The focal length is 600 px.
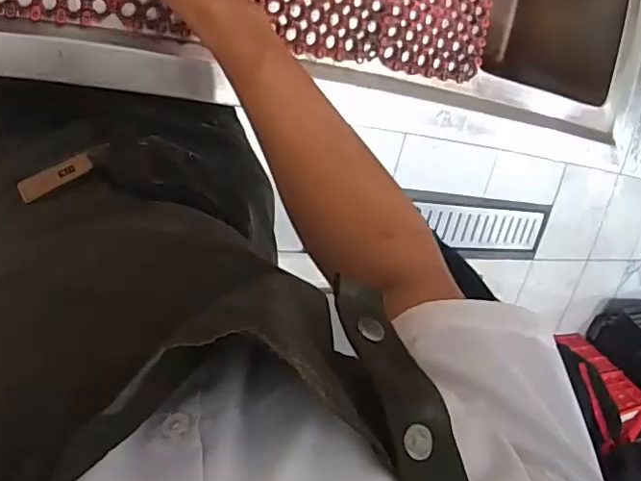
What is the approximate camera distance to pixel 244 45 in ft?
1.358

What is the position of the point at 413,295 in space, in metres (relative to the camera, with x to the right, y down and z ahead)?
(0.066, 0.039, 0.413)

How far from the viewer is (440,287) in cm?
41.9

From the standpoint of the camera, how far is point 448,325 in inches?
14.18

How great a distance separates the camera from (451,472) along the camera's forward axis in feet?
0.690

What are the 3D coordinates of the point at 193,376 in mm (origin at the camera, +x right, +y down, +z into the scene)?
(-48, 54, 228)

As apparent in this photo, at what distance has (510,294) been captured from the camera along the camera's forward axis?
225.3 centimetres

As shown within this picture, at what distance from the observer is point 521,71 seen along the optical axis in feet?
3.146

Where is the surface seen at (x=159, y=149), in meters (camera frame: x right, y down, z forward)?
(-0.140, -0.079, 0.500)

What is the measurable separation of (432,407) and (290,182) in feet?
0.746

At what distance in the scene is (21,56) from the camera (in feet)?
1.476

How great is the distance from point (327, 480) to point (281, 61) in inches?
12.31

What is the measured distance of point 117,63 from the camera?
1.638 feet

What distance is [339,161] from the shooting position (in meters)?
0.406
